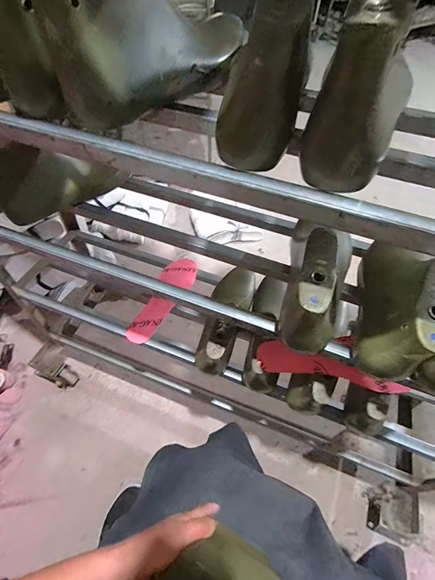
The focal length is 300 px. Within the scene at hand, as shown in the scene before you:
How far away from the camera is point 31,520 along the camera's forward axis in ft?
2.440

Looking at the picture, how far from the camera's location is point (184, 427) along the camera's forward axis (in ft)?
2.871

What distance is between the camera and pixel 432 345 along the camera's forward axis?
0.274 metres

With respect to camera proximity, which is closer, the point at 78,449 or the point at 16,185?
the point at 16,185

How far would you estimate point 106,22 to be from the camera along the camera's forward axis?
249mm

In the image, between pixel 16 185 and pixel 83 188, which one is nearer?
pixel 16 185

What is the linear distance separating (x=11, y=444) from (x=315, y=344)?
91.8cm

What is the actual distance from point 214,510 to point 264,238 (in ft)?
3.566

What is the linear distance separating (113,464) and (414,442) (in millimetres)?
730

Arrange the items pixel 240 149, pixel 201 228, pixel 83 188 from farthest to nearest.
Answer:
pixel 201 228, pixel 83 188, pixel 240 149

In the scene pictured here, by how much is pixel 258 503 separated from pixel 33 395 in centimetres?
75.9

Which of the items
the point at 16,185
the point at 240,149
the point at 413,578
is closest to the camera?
the point at 240,149

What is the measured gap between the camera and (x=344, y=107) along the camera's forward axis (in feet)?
0.654

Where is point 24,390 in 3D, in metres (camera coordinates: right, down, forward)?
(-0.590, 0.307, 0.911)

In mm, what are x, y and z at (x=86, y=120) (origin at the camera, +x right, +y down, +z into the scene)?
(-127, -164, 290)

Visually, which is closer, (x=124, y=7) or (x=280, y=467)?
(x=124, y=7)

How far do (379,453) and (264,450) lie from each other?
0.321m

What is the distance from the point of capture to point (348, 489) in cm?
79.8

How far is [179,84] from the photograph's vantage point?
32.1cm

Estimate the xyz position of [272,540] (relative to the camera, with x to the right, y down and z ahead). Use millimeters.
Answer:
(83, 376, 448)

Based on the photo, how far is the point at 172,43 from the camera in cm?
29.0

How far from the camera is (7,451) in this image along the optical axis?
0.819 metres

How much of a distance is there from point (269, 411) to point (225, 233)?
76.5cm
